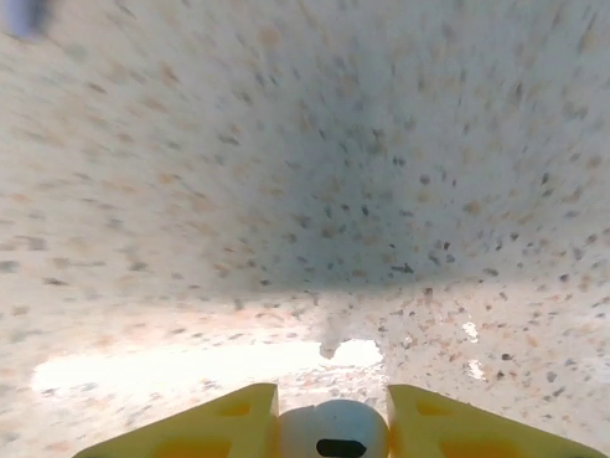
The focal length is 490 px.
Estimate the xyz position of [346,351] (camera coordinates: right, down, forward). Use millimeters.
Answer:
(11, 32, 125)

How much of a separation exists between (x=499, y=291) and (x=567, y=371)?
3.1cm

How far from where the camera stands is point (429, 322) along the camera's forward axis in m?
0.123

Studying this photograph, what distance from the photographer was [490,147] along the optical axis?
11.3 cm

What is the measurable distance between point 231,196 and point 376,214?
0.035 metres

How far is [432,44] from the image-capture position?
0.352 ft

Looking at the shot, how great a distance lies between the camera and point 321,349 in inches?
4.93

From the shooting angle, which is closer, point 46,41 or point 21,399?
point 46,41

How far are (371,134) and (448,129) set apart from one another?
0.018 m

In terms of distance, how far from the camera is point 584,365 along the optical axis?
12.6 centimetres

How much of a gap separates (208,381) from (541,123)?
0.104m

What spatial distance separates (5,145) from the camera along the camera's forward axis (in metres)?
0.113

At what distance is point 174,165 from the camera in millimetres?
114

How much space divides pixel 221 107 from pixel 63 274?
5.7cm

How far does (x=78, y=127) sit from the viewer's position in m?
0.112

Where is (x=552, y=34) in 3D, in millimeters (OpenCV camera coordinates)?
(56, -44, 106)

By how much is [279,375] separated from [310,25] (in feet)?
0.282

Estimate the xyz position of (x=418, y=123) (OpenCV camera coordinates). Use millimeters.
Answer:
(26, -24, 111)

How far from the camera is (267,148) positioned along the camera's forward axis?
0.113 metres
